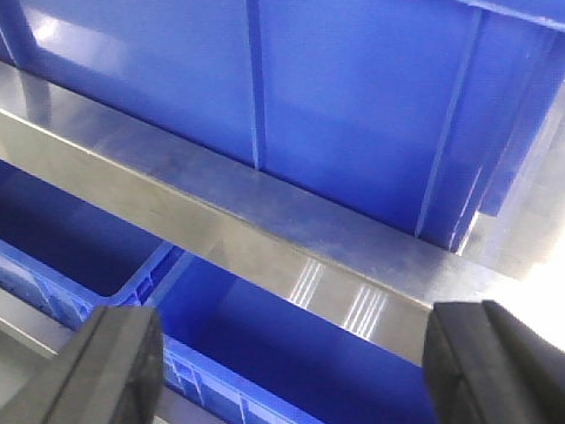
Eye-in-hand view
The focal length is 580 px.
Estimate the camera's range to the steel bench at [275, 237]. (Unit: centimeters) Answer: Estimated at 30.4 centimeters.
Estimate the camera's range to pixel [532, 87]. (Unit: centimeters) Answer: Estimated at 22.9 centimeters.
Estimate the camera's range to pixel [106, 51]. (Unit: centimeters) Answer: Estimated at 35.0 centimeters.
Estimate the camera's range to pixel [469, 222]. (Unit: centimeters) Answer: Estimated at 29.2 centimeters.
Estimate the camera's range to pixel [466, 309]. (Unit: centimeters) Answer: Estimated at 11.0 centimeters.
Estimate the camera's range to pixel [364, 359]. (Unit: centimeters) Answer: Estimated at 78.8 centimeters.
